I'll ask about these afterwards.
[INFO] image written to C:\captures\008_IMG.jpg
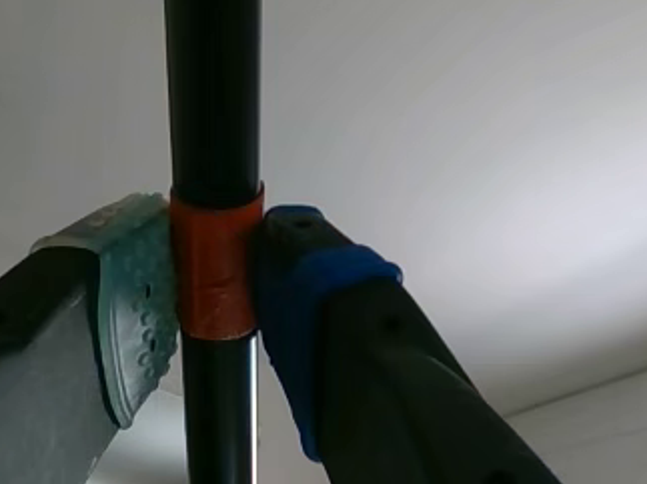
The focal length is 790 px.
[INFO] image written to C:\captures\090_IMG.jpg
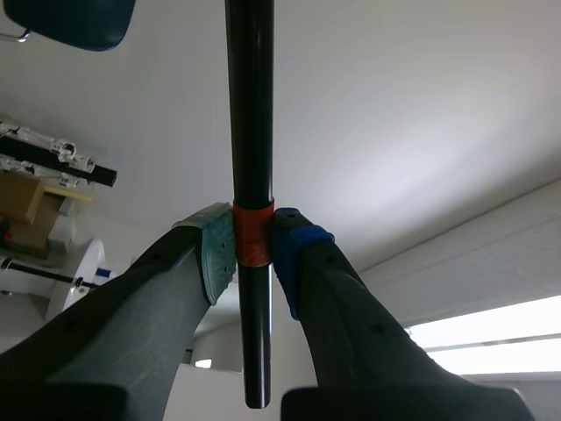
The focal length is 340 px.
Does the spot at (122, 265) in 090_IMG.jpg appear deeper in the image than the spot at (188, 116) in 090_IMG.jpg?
yes
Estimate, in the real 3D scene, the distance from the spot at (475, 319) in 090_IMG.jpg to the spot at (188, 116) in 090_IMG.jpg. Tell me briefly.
They're about 1.57 m apart.
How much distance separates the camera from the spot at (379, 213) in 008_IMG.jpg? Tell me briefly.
Close to 1.80 m.
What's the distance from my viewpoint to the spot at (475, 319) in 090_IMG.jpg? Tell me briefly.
About 1.57 m.
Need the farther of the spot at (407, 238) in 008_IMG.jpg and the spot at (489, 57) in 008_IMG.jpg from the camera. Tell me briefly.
My answer is the spot at (407, 238) in 008_IMG.jpg.
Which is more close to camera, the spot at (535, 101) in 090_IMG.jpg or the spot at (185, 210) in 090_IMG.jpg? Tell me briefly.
The spot at (535, 101) in 090_IMG.jpg is in front.
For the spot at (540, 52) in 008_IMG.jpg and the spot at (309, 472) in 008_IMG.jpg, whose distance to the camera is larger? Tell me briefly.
My answer is the spot at (309, 472) in 008_IMG.jpg.
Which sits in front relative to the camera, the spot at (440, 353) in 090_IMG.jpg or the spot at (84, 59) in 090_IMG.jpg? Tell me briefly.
The spot at (84, 59) in 090_IMG.jpg.
